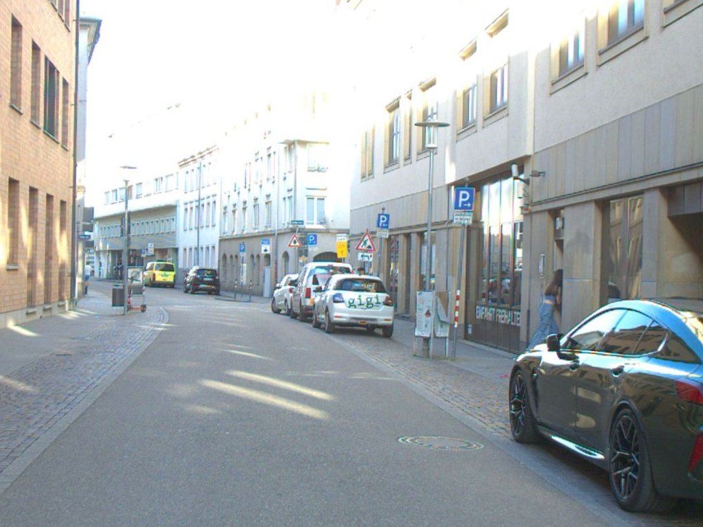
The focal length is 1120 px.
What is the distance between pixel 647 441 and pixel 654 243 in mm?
9435

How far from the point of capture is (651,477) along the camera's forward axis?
745cm

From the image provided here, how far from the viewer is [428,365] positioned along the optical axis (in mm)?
18531

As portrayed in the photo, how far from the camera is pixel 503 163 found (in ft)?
86.9

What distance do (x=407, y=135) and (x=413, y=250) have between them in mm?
3833

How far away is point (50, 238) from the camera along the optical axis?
3407cm

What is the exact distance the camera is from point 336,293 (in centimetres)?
2844

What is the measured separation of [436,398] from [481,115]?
50.2 feet

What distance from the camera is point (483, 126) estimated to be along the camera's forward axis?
90.1ft

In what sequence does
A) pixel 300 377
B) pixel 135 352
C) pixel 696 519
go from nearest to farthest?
pixel 696 519, pixel 300 377, pixel 135 352

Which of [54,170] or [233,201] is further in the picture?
[233,201]

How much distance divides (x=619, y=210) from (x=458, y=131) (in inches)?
450

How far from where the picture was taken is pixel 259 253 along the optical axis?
67.0 meters

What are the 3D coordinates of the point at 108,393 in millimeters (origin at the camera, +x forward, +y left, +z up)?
(13057, 2867, -1462)

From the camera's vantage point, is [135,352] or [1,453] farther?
[135,352]

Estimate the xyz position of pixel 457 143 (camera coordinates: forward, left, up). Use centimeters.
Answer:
(3035, -285, 308)

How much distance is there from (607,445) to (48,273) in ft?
88.7

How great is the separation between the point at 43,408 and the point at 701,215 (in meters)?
9.54

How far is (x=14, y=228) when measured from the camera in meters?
28.1

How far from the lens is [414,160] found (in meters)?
35.9

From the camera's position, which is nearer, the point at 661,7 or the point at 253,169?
the point at 661,7

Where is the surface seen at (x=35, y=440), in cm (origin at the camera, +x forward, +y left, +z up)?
(968, 278, -148)

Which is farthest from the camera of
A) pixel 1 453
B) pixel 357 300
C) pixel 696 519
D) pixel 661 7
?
pixel 357 300
